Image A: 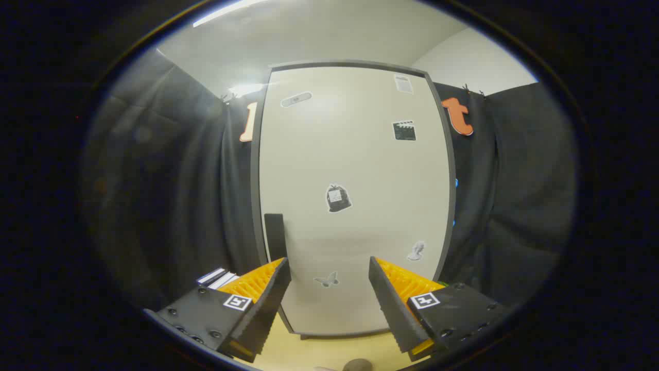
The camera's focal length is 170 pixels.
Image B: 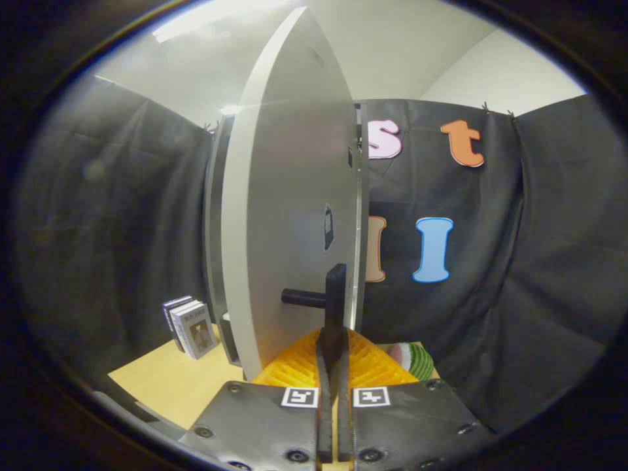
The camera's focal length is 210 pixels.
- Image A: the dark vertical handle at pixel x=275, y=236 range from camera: 21.9 cm
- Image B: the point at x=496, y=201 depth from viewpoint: 58.0 cm
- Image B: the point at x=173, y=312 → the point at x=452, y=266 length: 106.6 cm
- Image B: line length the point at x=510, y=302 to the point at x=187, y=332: 127.6 cm
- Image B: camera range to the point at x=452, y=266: 70.4 cm
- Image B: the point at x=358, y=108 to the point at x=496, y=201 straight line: 64.2 cm
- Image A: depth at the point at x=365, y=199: 24.9 cm
